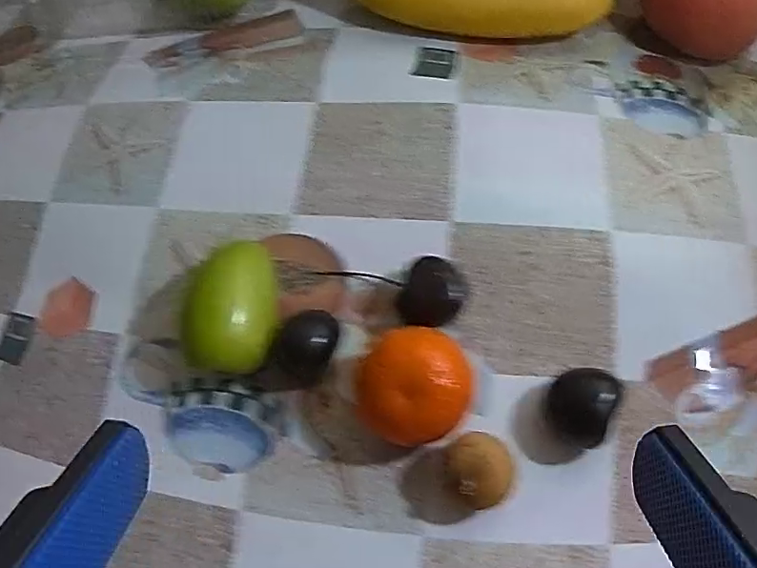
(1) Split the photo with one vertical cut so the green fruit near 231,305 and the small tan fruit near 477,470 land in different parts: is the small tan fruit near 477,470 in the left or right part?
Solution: right
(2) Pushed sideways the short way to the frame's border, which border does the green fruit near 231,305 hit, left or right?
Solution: left
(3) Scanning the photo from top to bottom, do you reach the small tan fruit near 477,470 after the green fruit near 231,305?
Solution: yes
